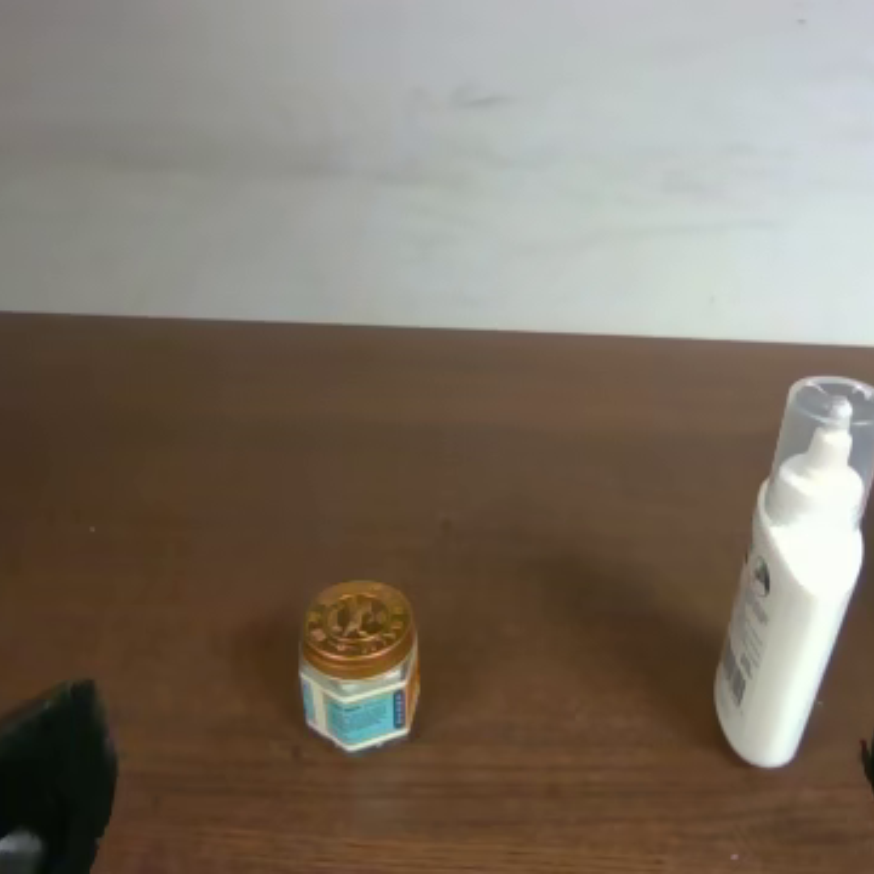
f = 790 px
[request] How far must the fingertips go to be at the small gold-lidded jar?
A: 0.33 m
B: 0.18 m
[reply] B
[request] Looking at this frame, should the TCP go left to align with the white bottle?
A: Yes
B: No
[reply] B
